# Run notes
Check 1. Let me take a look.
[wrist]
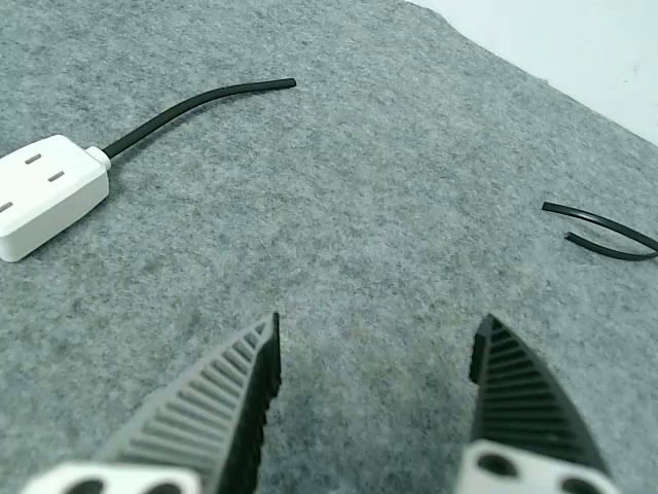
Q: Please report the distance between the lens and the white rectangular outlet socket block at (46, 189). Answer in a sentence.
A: The distance from the camera to the white rectangular outlet socket block at (46, 189) is 169 mm.
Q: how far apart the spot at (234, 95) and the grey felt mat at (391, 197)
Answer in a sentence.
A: The straight-line distance between the spot at (234, 95) and the grey felt mat at (391, 197) is 101 mm.
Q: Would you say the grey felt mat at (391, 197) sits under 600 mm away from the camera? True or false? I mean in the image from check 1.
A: true
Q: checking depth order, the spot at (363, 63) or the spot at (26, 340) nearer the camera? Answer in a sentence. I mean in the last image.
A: Of the spot at (26, 340) and the spot at (363, 63), the one nearer the lens is the spot at (26, 340).
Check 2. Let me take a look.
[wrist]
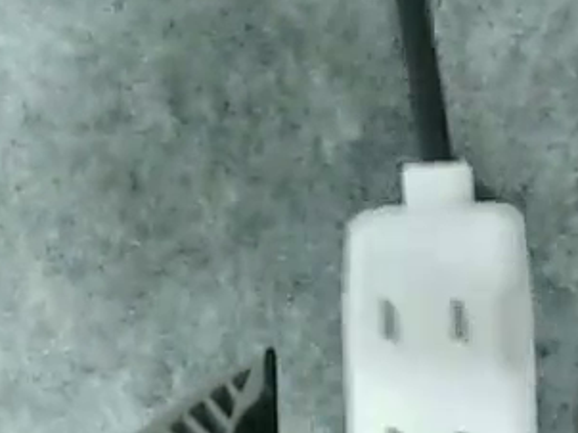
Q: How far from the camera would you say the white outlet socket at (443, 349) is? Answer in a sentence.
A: The white outlet socket at (443, 349) lies at roughly 140 mm from the camera.
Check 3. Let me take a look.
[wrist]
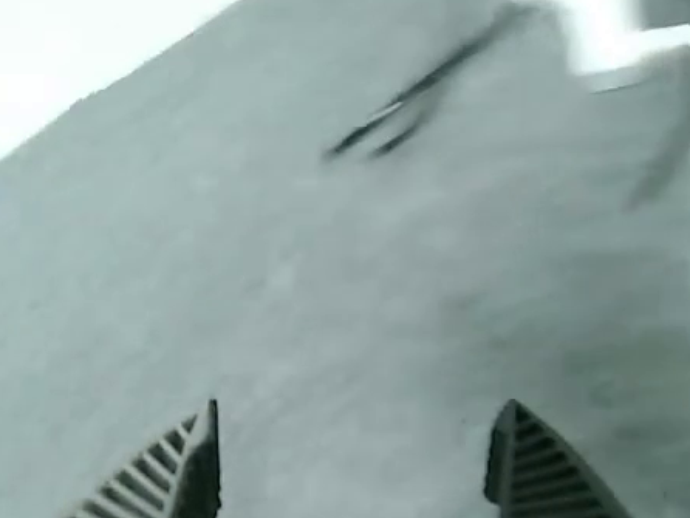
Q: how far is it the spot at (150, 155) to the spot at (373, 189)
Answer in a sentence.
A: Taking depth into account, the spot at (150, 155) and the spot at (373, 189) are 150 mm apart.
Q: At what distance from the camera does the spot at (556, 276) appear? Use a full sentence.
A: The camera's distance to the spot at (556, 276) comes out to 311 mm.
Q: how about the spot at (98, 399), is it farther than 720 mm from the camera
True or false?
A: false
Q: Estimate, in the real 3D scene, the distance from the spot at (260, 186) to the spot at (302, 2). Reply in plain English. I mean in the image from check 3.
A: Straight-line distance, the spot at (260, 186) to the spot at (302, 2): 130 mm.
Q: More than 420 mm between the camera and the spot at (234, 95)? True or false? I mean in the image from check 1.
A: false
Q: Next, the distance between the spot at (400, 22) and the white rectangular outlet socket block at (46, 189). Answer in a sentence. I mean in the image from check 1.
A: The distance from the spot at (400, 22) to the white rectangular outlet socket block at (46, 189) is 286 mm.
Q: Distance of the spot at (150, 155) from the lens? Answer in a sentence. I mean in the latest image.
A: Measured from the camera, the spot at (150, 155) is 424 mm away.
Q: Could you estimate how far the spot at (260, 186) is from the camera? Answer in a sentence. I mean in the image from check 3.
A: In camera coordinates, the spot at (260, 186) has a depth of 385 mm.
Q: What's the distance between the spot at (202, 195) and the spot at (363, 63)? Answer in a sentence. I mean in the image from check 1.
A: The estimated distance from the spot at (363, 63) to the spot at (202, 195) is 160 mm.
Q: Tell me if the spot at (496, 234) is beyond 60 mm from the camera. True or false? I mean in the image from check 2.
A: true
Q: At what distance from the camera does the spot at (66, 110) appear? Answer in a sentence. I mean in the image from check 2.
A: From the lens, the spot at (66, 110) is about 181 mm away.
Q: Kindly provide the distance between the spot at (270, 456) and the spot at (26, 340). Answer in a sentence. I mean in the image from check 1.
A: Measured point to point, the spot at (270, 456) and the spot at (26, 340) are 92 mm apart.
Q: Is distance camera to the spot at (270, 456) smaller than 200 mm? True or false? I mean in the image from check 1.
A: true
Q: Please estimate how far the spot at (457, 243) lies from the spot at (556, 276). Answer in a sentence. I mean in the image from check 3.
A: The distance of the spot at (457, 243) from the spot at (556, 276) is about 47 mm.
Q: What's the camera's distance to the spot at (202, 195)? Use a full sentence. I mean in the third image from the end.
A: The camera's distance to the spot at (202, 195) comes out to 211 mm.
